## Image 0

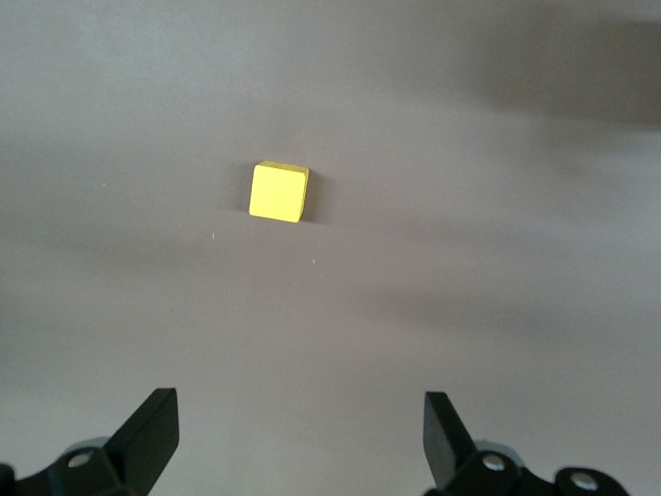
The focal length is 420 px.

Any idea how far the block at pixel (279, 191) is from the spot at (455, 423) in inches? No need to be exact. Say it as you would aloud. Twelve inches.
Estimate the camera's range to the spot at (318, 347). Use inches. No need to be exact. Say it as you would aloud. Twenty inches.
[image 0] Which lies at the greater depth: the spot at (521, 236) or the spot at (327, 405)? The spot at (327, 405).
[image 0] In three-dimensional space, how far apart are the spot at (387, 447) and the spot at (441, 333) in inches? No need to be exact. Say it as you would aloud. Seven inches.
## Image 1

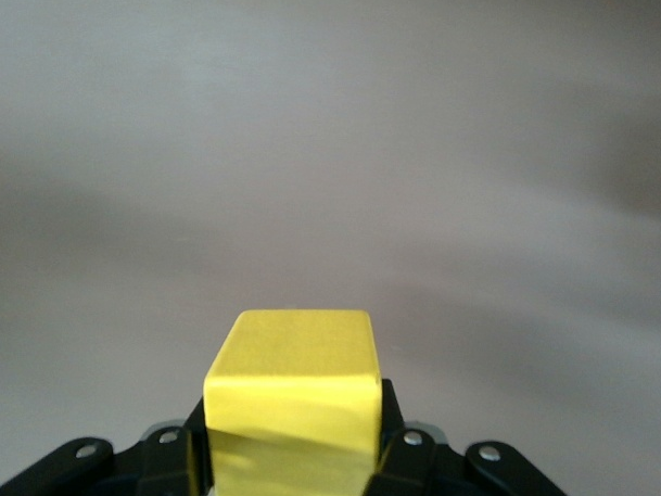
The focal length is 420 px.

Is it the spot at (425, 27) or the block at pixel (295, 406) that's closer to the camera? The block at pixel (295, 406).
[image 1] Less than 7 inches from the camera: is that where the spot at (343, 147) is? No.
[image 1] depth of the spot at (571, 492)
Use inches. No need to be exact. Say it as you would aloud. Eighteen inches.
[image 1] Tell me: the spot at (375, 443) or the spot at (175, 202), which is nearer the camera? The spot at (375, 443).
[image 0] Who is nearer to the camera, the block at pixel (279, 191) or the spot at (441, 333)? The block at pixel (279, 191).
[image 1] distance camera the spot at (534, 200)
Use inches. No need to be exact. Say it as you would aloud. Fifteen inches.
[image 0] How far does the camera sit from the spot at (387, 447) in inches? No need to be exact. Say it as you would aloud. Twenty-two inches.
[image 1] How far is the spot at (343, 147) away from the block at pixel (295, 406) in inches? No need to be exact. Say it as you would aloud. Twelve inches.
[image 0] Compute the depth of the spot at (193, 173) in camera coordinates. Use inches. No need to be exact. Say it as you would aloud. Eighteen inches.
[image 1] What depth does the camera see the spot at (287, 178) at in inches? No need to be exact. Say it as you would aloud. Sixteen inches.
